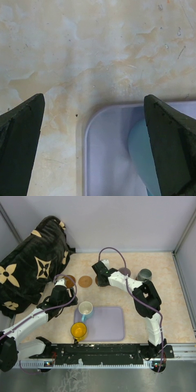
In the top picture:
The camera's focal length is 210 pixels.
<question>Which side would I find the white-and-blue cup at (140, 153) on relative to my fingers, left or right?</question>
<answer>right</answer>
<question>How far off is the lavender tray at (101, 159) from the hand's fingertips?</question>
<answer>12 centimetres</answer>
